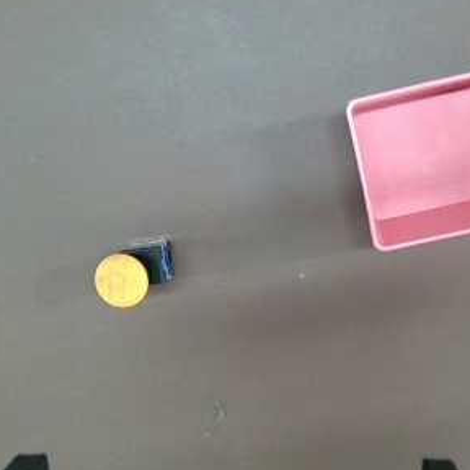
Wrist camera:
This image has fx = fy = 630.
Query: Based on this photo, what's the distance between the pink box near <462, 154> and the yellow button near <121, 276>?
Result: The yellow button near <121, 276> lies at a distance from the pink box near <462, 154> of about 28.1 centimetres.
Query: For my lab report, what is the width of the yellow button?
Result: A gripper closing on the yellow button needs an opening of about 3.7 centimetres.
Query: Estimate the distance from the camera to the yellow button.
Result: The depth at the yellow button is 44.5 centimetres.
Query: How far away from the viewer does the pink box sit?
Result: In this image, the depth of the pink box is roughly 50.5 centimetres.
